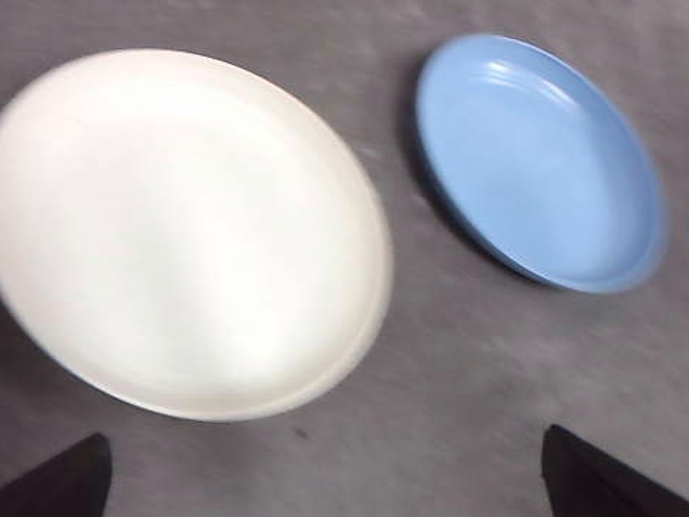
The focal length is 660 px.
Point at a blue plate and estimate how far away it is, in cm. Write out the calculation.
Location: (539, 162)
Edge pixels: (436, 53), (641, 279)
Span in the image = sqrt((641 - 436)^2 + (279 - 53)^2) = 305 px
Physical span: about 20.8 cm
Depth = focal length * physical span / span in the image = 660 * 20.8 / 305 = 45.0 cm
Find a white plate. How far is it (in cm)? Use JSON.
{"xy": [181, 232], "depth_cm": 34.6}
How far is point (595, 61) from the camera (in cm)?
57.6
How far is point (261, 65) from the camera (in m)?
0.419
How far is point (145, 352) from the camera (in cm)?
31.5
